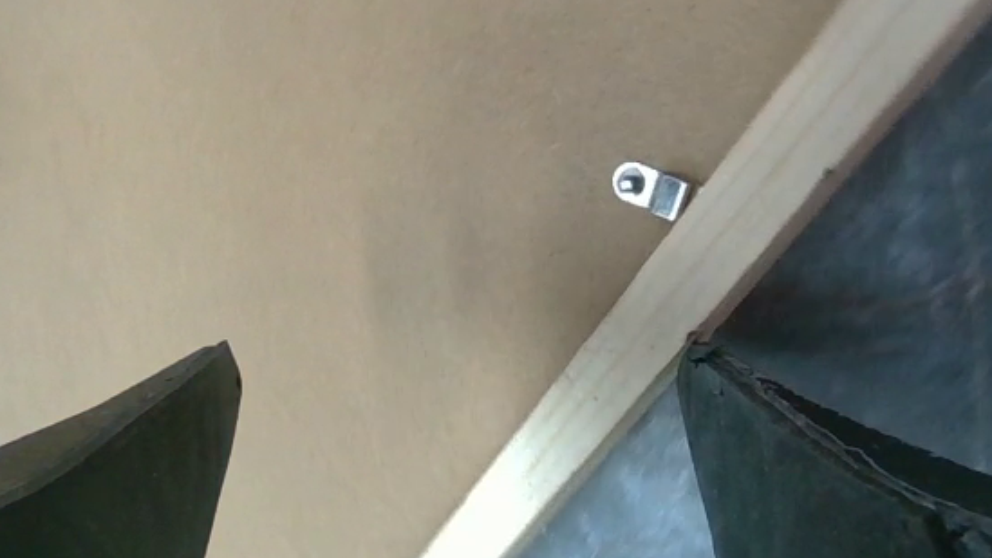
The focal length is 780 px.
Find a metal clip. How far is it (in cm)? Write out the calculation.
Position in the image: (645, 188)
Edge pixels: (615, 173), (684, 205)
Apparent size = √((684 − 615)² + (205 − 173)²) = 76 px
Actual size ≈ 1.6 cm
Depth = focal length × actual size ÷ apparent size = 780 × 1.6 ÷ 76 = 16.4 cm
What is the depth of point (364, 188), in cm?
20.3
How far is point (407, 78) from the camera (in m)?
0.190
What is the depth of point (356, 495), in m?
0.220
